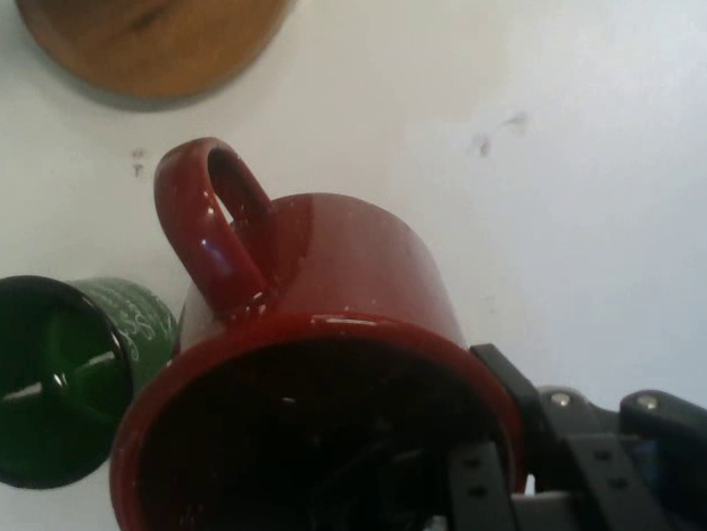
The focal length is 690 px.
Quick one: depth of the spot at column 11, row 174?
37.7 cm.
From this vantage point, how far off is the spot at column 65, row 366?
Close to 36.3 cm.
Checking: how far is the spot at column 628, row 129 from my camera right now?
Estimated at 34.0 cm.
